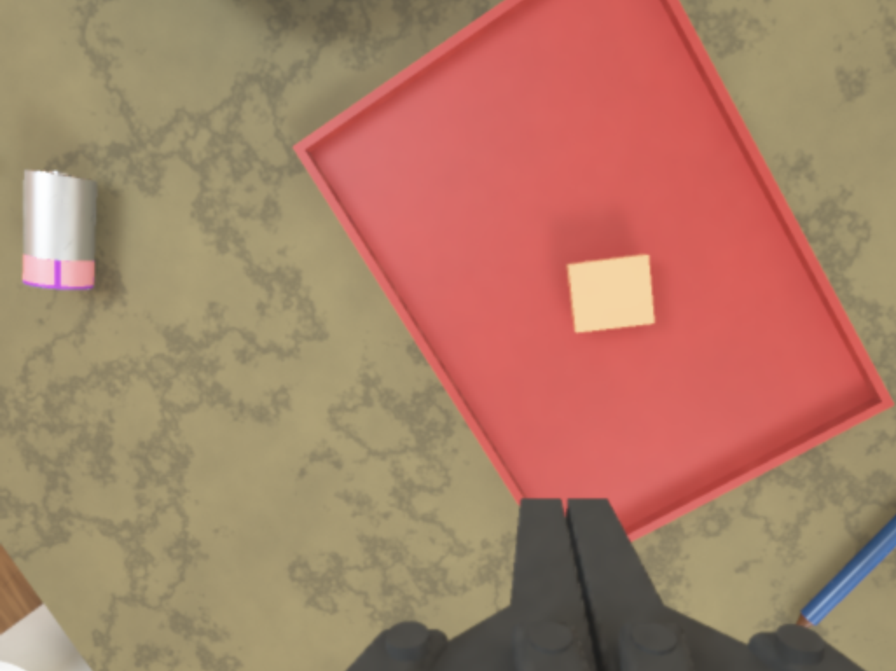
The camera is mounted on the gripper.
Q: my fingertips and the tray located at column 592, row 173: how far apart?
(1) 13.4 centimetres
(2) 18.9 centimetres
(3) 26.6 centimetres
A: 3
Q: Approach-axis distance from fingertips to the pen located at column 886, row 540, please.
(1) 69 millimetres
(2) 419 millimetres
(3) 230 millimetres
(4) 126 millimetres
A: 3
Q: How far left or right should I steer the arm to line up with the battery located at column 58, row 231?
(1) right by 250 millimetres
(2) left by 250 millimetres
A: 2
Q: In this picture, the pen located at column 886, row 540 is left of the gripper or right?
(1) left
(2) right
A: 2
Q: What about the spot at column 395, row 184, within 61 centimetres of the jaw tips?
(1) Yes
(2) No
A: 1
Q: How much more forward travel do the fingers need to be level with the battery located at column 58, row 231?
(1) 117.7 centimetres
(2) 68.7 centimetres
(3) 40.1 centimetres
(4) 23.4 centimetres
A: 4
